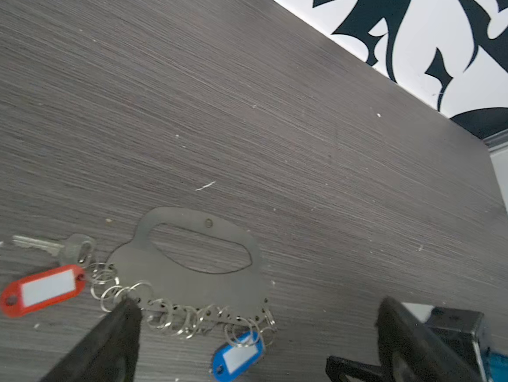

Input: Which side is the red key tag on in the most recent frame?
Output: left
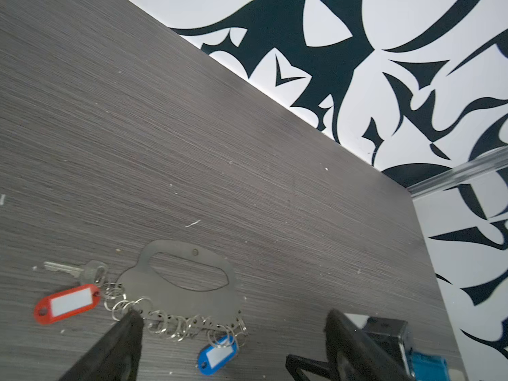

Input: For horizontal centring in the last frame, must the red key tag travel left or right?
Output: right
